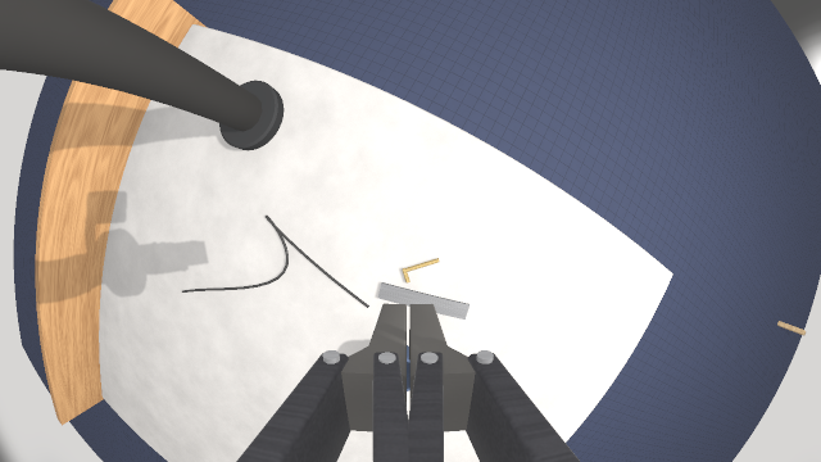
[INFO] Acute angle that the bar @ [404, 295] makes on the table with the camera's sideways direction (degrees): 14
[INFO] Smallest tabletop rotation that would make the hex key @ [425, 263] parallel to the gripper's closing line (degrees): 18
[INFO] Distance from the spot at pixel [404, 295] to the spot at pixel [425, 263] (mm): 44
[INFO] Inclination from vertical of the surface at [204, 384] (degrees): 90
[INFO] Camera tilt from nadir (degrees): 4
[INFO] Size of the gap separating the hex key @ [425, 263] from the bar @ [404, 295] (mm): 7
